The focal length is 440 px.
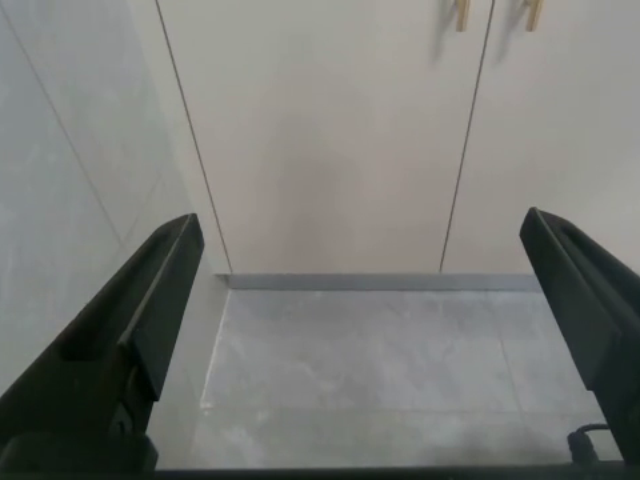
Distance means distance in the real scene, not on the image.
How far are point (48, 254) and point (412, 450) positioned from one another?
552 millimetres

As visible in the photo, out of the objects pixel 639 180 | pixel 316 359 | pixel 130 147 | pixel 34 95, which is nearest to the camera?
pixel 34 95

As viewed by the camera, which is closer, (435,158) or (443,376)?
(435,158)

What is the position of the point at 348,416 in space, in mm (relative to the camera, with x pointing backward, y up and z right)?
(-690, -282, 46)

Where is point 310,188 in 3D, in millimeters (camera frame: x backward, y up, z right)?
(-628, 74, -14)

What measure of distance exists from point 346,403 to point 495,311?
0.333 meters

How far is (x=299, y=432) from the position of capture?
682 mm

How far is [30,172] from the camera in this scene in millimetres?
366

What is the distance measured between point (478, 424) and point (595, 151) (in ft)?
1.437

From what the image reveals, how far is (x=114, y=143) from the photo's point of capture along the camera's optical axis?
18.66 inches

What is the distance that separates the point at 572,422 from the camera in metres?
0.662

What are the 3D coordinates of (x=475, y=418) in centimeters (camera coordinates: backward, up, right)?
(-67.5, -28.1, 24.6)

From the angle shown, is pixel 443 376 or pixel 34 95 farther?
pixel 443 376

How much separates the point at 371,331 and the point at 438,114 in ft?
1.342

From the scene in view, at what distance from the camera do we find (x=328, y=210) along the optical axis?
2.144ft

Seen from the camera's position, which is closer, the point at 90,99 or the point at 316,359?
the point at 90,99

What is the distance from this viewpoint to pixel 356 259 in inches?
28.44

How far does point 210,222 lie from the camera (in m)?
0.674

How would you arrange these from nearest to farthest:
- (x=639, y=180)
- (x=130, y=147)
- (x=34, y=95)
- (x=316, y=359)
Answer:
(x=34, y=95), (x=130, y=147), (x=639, y=180), (x=316, y=359)

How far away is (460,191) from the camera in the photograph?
0.625 metres

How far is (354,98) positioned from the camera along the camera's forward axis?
0.534 m

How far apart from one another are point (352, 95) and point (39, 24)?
32.0 centimetres

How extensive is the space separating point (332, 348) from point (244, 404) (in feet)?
0.574
